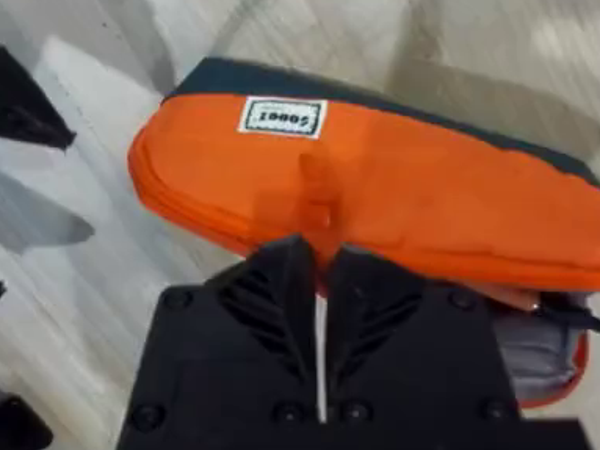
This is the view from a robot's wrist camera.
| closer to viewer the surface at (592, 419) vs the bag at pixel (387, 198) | The bag at pixel (387, 198). |
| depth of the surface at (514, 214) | 21.9 cm. |
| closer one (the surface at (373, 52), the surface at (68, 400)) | The surface at (373, 52). |
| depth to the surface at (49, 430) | 42.1 cm. |
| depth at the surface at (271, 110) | 25.5 cm. |
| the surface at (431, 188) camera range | 22.4 cm. |
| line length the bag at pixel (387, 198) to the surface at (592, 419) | 22.4 cm. |
